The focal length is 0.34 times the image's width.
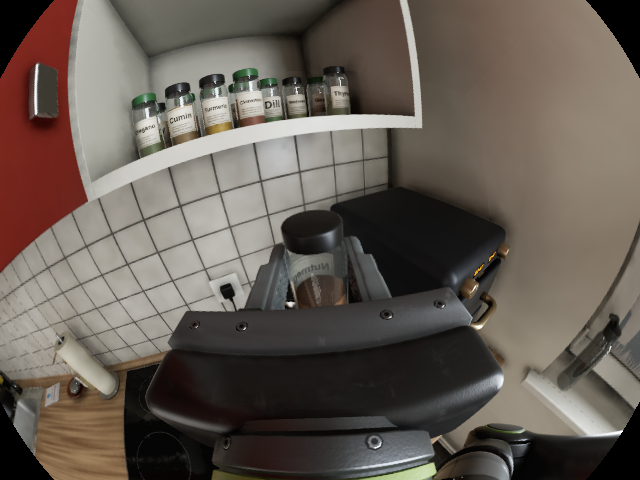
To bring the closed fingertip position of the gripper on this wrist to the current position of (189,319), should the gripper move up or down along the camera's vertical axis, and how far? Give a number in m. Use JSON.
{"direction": "down", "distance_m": 0.023}

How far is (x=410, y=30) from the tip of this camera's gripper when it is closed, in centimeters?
31.4

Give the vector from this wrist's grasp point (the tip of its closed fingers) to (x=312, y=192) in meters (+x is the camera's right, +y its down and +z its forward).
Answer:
(-0.018, -0.139, 0.418)

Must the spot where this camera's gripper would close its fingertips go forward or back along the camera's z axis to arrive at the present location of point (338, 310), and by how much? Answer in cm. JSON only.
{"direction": "back", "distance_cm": 9.1}

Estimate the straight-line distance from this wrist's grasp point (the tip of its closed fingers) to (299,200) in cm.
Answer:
43.0

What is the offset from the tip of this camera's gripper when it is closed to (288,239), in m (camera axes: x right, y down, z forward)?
(-0.015, -0.009, -0.042)

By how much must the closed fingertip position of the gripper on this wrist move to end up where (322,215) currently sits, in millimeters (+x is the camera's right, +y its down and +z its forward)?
(4, -24, -27)

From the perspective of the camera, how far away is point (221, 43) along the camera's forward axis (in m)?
0.303

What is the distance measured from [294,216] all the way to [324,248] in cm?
3.4

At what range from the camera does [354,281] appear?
0.113 meters

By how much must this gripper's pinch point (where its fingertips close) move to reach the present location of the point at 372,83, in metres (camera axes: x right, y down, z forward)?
(0.085, -0.256, 0.108)

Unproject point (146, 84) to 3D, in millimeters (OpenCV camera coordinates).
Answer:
(-347, -311, 250)

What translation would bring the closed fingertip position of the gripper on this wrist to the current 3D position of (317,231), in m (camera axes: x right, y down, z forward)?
(0.001, -0.014, -0.045)

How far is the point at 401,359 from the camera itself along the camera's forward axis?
5.0 centimetres

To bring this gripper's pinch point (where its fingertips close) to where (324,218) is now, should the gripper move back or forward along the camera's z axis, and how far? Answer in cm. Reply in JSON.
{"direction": "back", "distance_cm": 3.1}

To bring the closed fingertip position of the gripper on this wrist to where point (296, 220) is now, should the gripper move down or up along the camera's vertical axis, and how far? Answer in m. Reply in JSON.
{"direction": "up", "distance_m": 0.021}

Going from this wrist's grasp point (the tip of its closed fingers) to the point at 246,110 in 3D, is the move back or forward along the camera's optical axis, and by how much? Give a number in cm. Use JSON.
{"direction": "forward", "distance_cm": 8.7}

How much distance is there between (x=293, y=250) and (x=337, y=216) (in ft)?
0.114

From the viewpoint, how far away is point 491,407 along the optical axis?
1.463 ft
